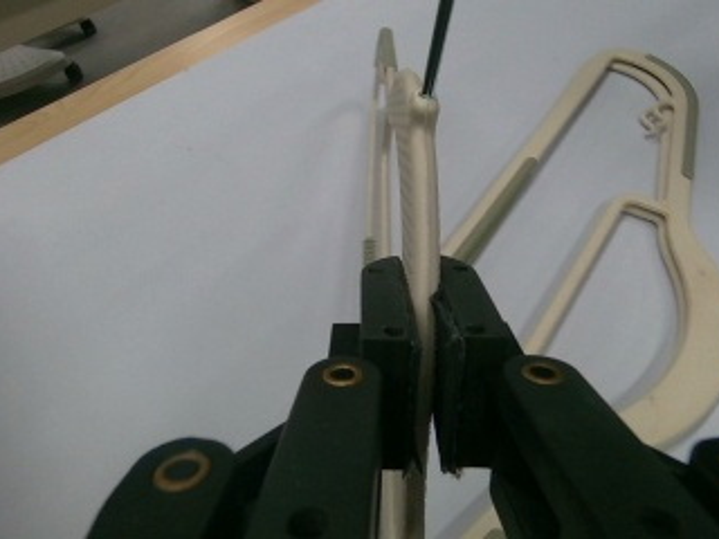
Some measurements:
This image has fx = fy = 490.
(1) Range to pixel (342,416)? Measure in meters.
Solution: Its depth is about 0.062 meters.
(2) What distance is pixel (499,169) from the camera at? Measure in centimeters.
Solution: Somewhere near 28.1 centimeters.
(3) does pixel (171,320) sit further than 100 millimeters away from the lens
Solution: yes
